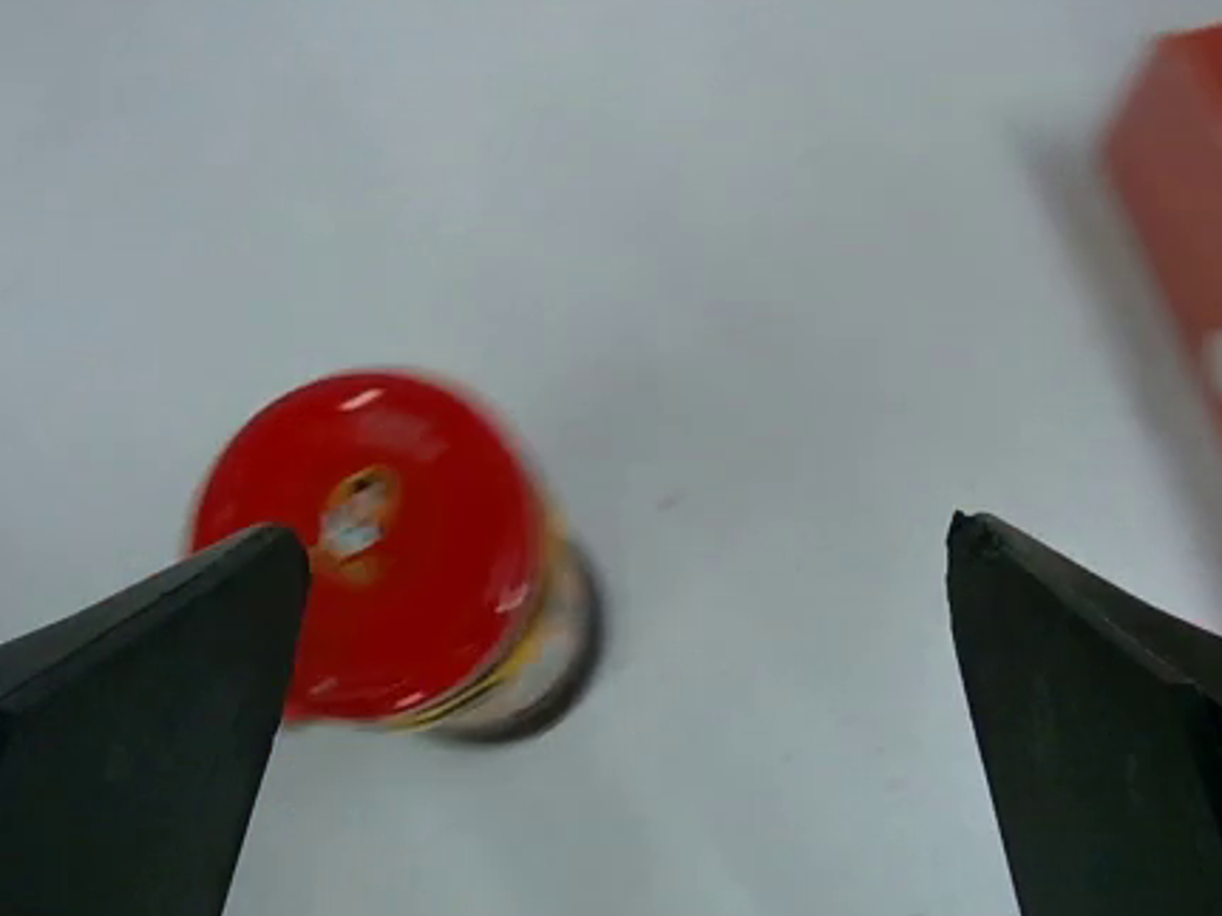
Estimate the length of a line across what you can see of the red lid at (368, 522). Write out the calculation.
True size ~ 6.4 cm
Edges: (292, 391), (461, 683)
Size in the image = sqrt((461 - 292)**2 + (683 - 391)**2) = 337 px
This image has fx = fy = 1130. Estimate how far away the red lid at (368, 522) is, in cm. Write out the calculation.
Distance = focal length * true size / size in the image = 1130 * 6.4 / 337 = 21.5 cm
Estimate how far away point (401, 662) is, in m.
0.19
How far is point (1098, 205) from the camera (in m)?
0.36
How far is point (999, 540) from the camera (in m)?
0.13
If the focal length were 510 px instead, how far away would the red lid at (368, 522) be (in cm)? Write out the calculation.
Distance = focal length * true size / size in the image = 510 * 6.4 / 337 = 9.7 cm
